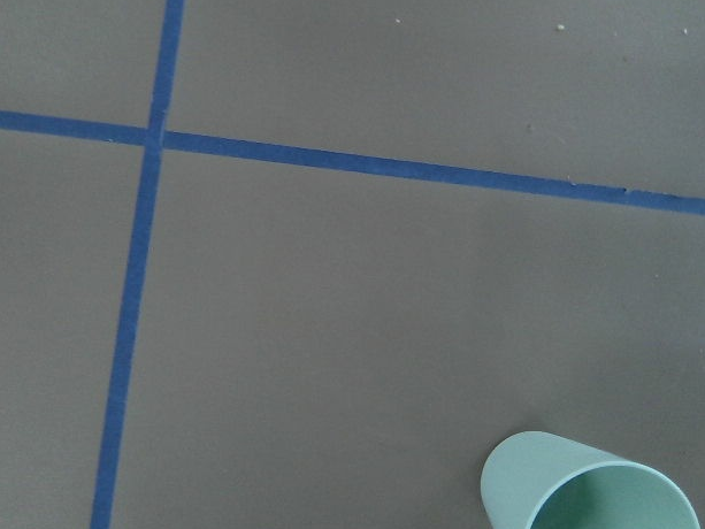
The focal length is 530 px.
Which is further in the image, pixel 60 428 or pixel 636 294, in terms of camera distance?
pixel 636 294

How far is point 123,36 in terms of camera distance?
0.966ft

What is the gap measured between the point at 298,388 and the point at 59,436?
0.130 metres

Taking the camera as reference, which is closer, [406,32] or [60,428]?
[60,428]

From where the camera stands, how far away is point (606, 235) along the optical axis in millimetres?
311

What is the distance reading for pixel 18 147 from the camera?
0.944ft

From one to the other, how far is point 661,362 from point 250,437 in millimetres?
240

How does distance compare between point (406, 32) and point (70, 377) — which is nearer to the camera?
point (70, 377)

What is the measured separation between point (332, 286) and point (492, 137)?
12.6 cm

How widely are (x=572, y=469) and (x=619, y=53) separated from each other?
0.238 metres

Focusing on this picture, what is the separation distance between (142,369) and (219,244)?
0.079 metres

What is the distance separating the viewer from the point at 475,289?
304 millimetres

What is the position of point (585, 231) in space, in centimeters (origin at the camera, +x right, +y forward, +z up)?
(13.5, 31.0, 1.9)

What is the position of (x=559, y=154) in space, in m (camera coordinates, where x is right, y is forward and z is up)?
(0.120, 0.311, 0.064)

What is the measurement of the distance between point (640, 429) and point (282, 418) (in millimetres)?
206

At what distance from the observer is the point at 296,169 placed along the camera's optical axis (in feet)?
0.981

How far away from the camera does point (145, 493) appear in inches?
11.24

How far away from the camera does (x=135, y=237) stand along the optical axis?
0.951ft

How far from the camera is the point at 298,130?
30.0cm

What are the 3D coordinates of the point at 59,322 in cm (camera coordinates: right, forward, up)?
(-15.8, 28.6, -3.1)

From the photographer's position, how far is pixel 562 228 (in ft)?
1.015
